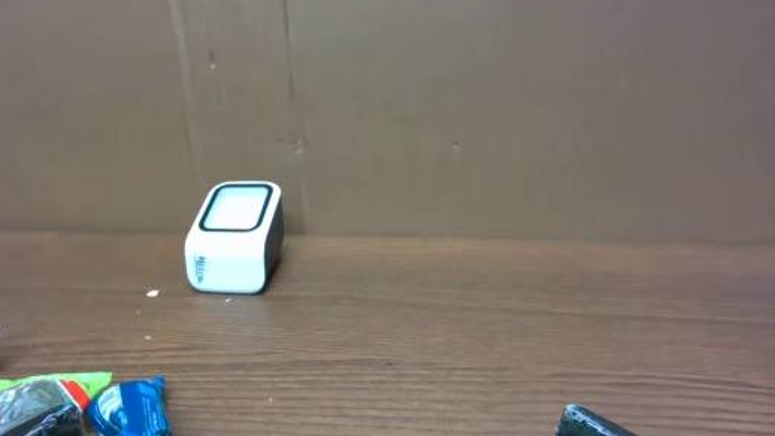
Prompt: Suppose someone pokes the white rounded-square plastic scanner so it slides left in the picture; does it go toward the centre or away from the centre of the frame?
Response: away from the centre

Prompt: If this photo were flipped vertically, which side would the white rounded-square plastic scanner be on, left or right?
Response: left

